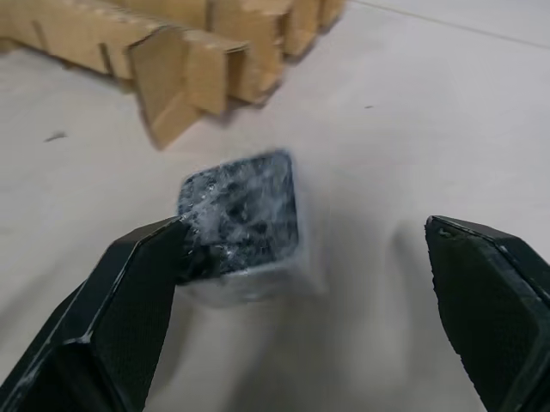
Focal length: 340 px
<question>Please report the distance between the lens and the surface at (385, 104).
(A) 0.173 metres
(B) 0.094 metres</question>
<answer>A</answer>
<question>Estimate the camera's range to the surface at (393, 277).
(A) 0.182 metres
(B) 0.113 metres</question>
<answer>B</answer>
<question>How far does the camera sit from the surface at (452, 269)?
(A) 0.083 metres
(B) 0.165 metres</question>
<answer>A</answer>
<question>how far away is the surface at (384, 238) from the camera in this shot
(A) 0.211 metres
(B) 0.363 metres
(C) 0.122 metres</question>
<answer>C</answer>
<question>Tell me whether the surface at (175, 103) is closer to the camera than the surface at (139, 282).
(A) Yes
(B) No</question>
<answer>B</answer>
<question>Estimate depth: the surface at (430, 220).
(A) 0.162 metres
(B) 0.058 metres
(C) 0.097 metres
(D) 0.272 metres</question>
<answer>C</answer>
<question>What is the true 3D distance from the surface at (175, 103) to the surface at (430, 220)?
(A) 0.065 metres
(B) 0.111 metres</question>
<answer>B</answer>
